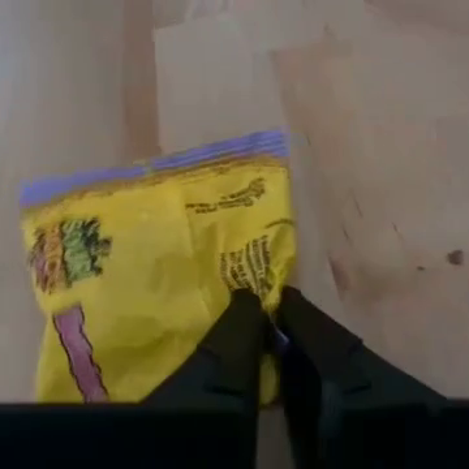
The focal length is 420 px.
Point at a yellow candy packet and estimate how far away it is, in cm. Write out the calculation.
Pixel: (163, 233)
Edges: (33, 281), (293, 258)
Span in the image = sqrt((293 - 33)^2 + (281 - 258)^2) = 261 px
Real span ≈ 6.7 cm
Distance = focal length * real span / span in the image = 420 * 6.7 / 261 = 10.8 cm
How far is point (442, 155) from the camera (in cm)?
11.8
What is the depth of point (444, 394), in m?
0.089
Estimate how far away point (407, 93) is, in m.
0.132
